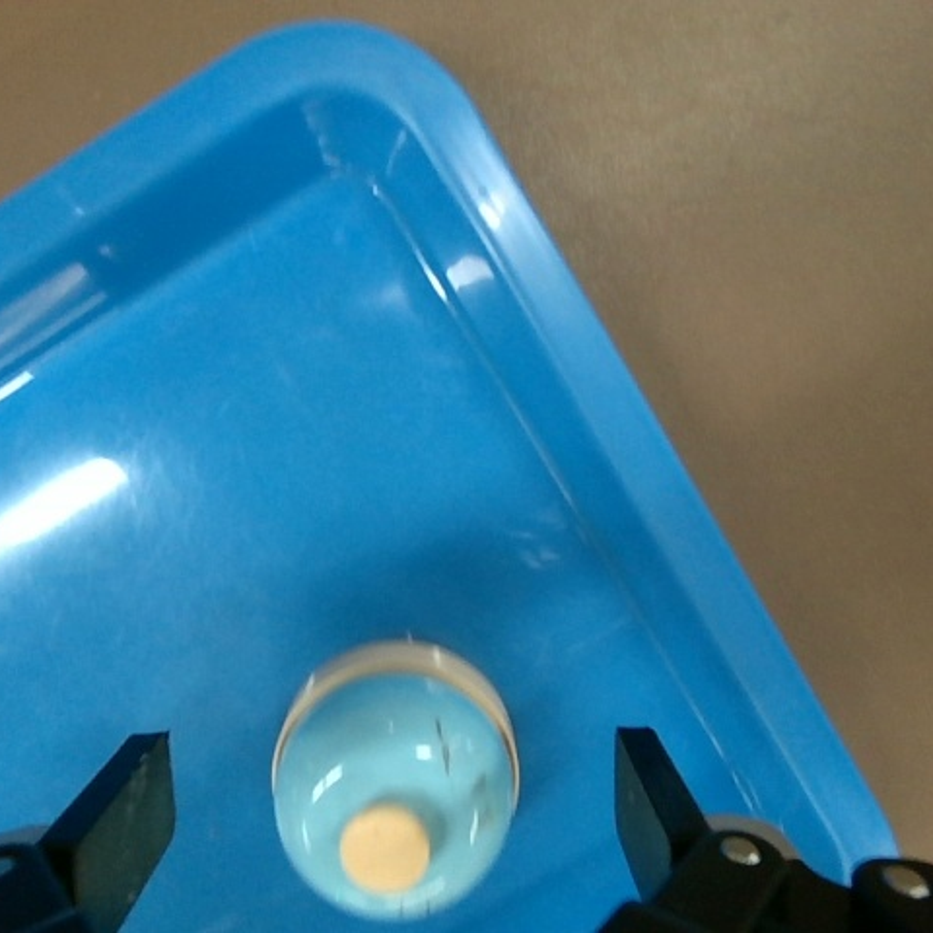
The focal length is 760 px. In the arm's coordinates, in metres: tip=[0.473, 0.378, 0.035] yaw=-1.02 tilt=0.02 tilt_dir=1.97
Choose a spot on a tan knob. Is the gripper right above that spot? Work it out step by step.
Tan knob: pixel (385, 844)
Where the gripper would land: (398, 717)
Offset right in the image ≈ -0.003 m
Offset up in the image ≈ -0.026 m
Image right, in the arm's axes = (cos(yaw), sin(yaw)) = (cos(-1.02), sin(-1.02)) = (0.523, -0.852)
Image up, in the arm's axes = (-sin(yaw), cos(yaw)) = (0.852, 0.523)
Move = offset right · image right + offset up · image up = -0.003 · (0.523, -0.852) + (-0.026) · (0.852, 0.523) = (-0.024, -0.011) m
Goal = tip + move = (0.473, 0.378) + (-0.024, -0.011) = (0.449, 0.367) m
Distance to move = √((-0.024)² + (-0.011)²) = 0.026 m
Lined up (within 0.02 m)? 0.026 ≥ 0.02, so no
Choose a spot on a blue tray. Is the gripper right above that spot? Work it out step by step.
Blue tray: pixel (259, 397)
Where the gripper would land: (398, 717)
Offset right in the image ≈ -0.036 m
Offset up in the image ≈ 0.076 m
Image right, in the arm's axes = (cos(yaw), sin(yaw)) = (cos(-1.02), sin(-1.02)) = (0.523, -0.852)
Image up, in the arm's axes = (-sin(yaw), cos(yaw)) = (0.852, 0.523)
Move = offset right · image right + offset up · image up = -0.036 · (0.523, -0.852) + 0.076 · (0.852, 0.523) = (0.046, 0.070) m
Goal = tip + move = (0.473, 0.378) + (0.046, 0.070) = (0.519, 0.448) m
Distance to move = √(0.046² + 0.070²) = 0.084 m
Lined up (within 0.02 m)? 0.084 ≥ 0.02, so no
